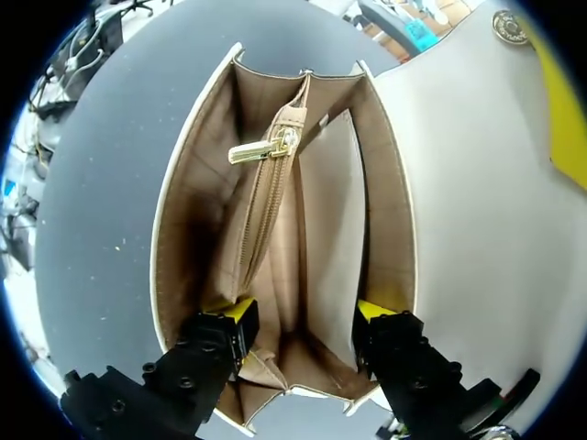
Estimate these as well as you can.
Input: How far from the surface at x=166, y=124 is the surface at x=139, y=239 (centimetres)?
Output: 11.1
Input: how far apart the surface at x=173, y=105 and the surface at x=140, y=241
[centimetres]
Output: 13.5
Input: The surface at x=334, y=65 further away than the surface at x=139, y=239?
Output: yes
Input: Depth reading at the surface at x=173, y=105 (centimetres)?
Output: 13.4
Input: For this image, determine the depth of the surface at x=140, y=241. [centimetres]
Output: 12.3
